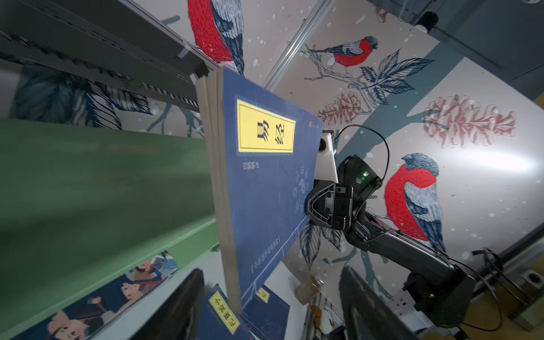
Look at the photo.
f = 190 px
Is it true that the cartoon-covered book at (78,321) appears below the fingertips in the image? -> yes
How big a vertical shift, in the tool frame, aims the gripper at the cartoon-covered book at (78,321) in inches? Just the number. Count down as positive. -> 6.1
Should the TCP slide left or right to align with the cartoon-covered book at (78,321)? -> left
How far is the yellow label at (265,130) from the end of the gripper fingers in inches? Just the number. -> 3.3
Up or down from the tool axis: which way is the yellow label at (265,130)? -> up
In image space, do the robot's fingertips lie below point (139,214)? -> yes
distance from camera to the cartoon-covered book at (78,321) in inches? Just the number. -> 8.4
